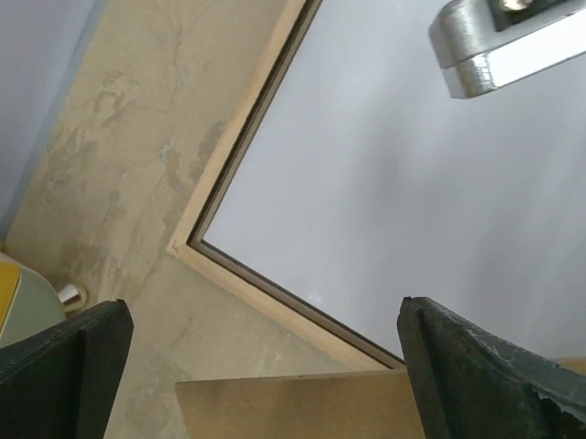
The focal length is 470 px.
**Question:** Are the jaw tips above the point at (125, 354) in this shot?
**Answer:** yes

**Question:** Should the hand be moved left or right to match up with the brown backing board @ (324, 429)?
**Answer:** right

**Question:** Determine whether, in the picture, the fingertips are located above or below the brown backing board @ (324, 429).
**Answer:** above

